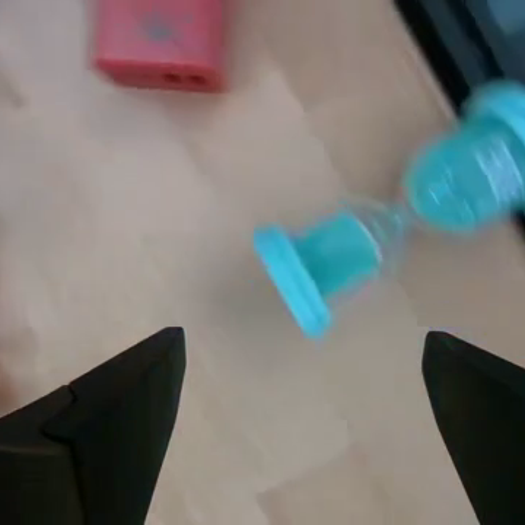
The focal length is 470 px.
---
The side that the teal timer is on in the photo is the right.
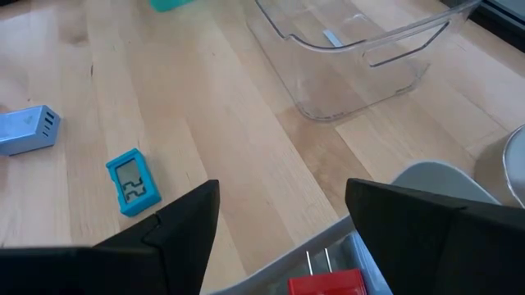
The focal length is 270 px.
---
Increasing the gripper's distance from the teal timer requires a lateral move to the right.
